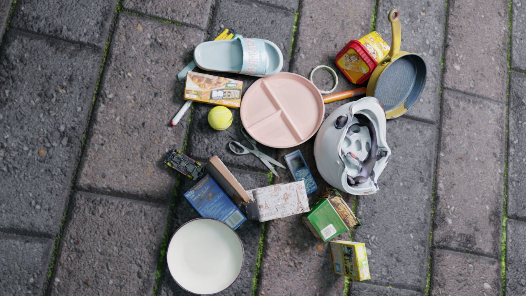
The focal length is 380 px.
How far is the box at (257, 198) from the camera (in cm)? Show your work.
Opposite edges: (209, 172), (308, 201)
Actual span ≈ 25.6 cm
Span in pixels = √((308 − 209)² + (201 − 172)²) = 103 px
Distance = focal length × actual span / span in pixels = 380 × 25.6 / 103 = 94.4 cm
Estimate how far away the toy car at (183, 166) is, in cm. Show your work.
Opposite edges: (166, 153), (202, 175)
Actual span ≈ 10.9 cm
Span in pixels = √((202 − 166)² + (175 − 153)²) = 42 px
Distance = focal length × actual span / span in pixels = 380 × 10.9 / 42 = 98.6 cm
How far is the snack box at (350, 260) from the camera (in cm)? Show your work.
Opposite edges: (332, 260), (367, 260)
Actual span ≈ 9.1 cm
Span in pixels = 367 − 332 = 35 px
Distance = focal length × actual span / span in pixels = 380 × 9.1 / 35 = 98.8 cm
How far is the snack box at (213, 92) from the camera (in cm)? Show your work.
Opposite edges: (185, 85), (242, 94)
Actual span ≈ 15.6 cm
Span in pixels = √((242 − 185)² + (94 − 85)²) = 58 px
Distance = focal length × actual span / span in pixels = 380 × 15.6 / 58 = 102.2 cm
